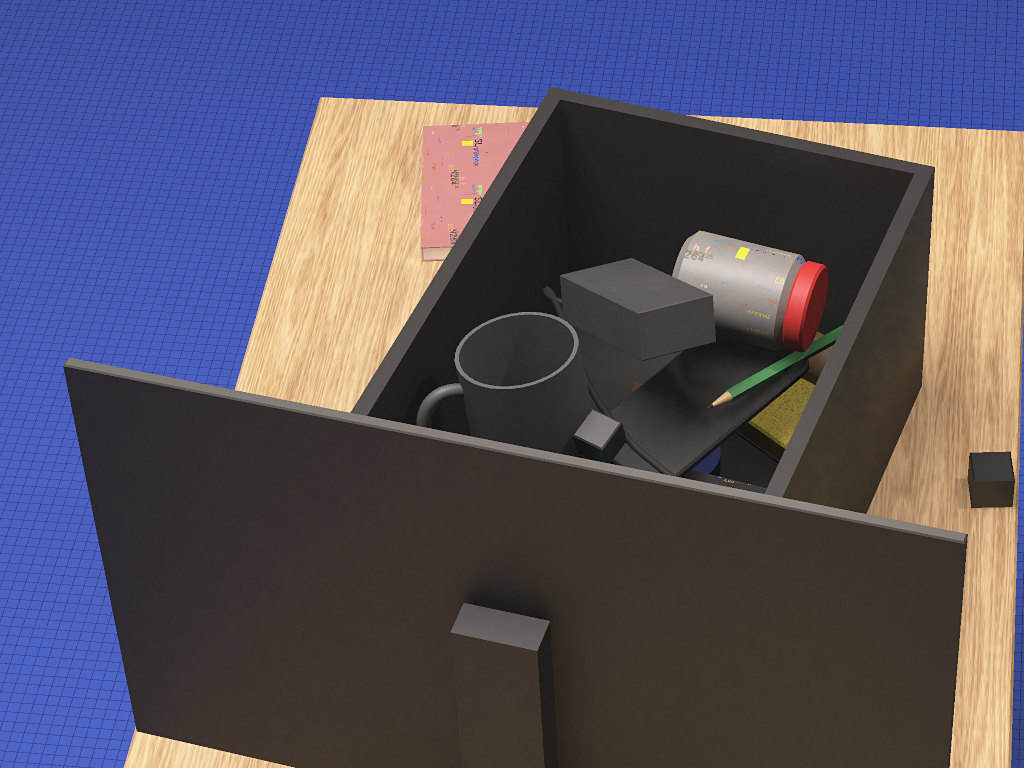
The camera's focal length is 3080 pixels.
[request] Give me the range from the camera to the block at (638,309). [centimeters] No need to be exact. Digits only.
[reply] 215
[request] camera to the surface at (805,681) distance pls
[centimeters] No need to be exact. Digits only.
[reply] 182
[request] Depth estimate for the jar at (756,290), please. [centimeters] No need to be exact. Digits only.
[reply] 221
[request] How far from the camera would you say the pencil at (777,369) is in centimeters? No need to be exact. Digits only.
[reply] 224
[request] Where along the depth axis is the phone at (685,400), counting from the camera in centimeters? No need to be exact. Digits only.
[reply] 225
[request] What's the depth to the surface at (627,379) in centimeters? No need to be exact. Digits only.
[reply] 241
